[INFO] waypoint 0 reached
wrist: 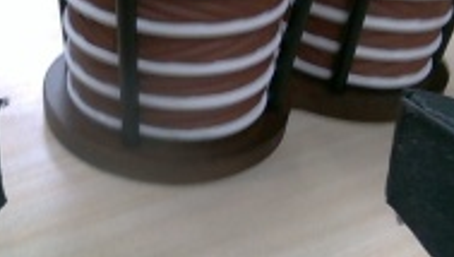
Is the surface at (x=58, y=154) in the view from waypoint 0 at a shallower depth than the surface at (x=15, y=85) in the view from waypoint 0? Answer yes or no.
yes
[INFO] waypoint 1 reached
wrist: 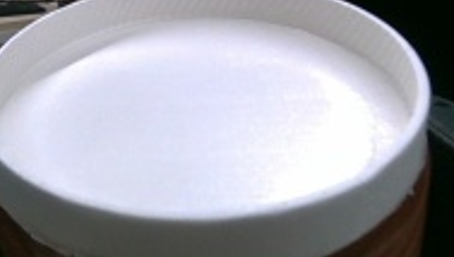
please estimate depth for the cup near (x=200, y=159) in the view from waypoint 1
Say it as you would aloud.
eight centimetres
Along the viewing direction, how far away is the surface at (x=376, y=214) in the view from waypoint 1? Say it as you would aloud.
seven centimetres
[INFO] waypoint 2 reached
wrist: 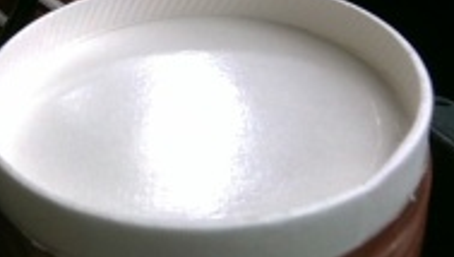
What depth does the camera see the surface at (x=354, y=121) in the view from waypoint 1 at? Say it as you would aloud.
eight centimetres
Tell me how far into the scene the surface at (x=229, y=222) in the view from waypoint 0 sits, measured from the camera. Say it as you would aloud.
nineteen centimetres
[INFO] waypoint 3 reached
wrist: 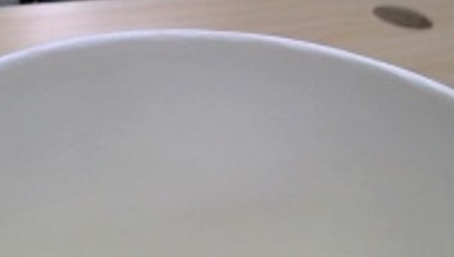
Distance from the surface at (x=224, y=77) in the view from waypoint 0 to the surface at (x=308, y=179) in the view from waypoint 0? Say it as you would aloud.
five centimetres
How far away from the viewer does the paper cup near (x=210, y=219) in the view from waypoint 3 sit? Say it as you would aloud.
ten centimetres
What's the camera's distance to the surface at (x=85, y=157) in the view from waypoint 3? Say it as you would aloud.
nine centimetres
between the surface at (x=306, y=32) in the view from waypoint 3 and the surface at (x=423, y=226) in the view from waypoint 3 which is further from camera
the surface at (x=306, y=32) in the view from waypoint 3
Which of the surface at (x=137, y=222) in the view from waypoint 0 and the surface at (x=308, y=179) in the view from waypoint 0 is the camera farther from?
the surface at (x=308, y=179) in the view from waypoint 0
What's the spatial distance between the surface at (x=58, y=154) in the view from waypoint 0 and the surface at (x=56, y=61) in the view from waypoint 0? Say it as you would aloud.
five centimetres
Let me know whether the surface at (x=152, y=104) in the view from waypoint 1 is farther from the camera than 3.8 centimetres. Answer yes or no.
yes
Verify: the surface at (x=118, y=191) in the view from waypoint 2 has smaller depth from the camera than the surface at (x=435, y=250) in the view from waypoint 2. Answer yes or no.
yes
